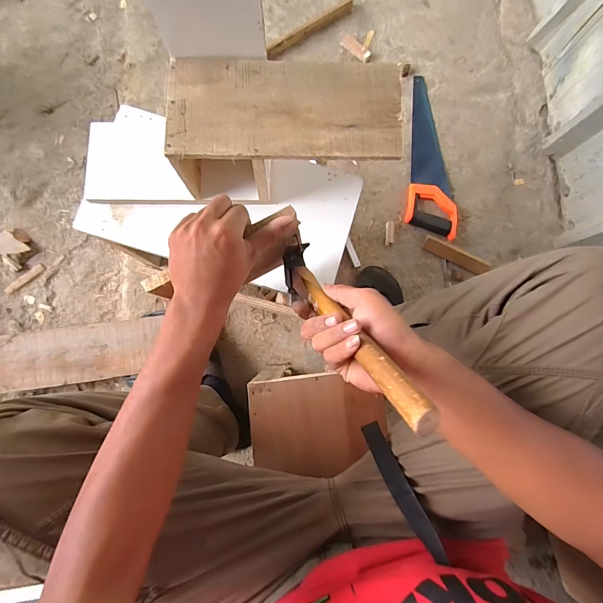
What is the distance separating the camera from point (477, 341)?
15.67 inches

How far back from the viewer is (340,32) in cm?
88.1

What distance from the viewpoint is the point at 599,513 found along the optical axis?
0.266 meters

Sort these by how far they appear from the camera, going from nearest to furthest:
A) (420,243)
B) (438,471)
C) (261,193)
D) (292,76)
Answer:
(438,471), (292,76), (261,193), (420,243)

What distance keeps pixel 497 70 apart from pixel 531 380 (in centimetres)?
90.4

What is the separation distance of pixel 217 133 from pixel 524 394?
0.453 meters

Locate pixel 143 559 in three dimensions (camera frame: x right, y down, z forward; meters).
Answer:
(-0.128, 0.208, 0.273)

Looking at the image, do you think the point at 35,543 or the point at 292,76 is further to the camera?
the point at 292,76

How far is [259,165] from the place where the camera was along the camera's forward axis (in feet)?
1.429

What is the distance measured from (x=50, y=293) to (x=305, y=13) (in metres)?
0.955

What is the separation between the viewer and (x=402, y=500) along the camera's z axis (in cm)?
37.7

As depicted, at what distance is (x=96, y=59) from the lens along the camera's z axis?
0.864 m

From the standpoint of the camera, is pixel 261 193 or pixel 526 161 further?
pixel 526 161

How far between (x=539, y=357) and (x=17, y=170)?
1129mm

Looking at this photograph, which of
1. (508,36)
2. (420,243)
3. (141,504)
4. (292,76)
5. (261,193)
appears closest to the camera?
(141,504)

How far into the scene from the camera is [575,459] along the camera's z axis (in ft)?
0.882

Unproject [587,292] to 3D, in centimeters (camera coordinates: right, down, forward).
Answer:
(28.0, -0.9, 33.1)

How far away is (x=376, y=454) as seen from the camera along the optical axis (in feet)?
1.372

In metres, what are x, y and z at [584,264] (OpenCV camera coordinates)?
(0.285, -0.037, 0.341)

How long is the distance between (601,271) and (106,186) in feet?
2.173

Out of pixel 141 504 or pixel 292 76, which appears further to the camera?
pixel 292 76

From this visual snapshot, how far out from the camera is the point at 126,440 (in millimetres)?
284

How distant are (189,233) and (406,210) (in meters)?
0.646
